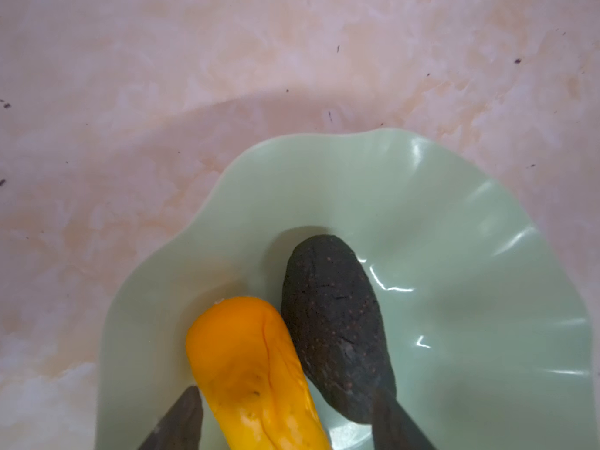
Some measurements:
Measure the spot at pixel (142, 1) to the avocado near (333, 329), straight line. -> 21.2 centimeters
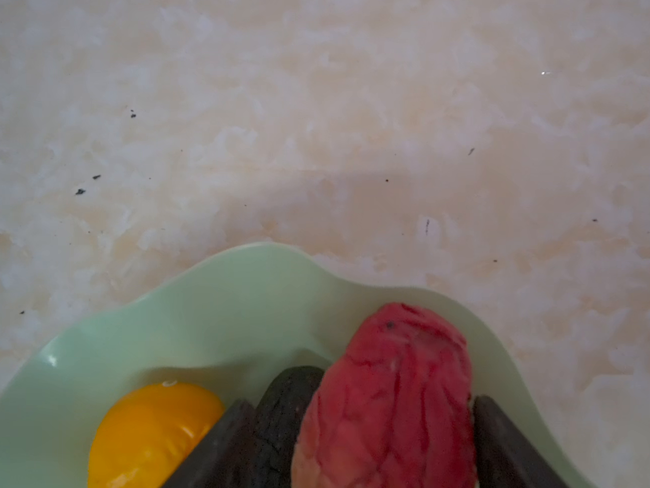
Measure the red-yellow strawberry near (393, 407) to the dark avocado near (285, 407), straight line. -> 5.8 centimeters
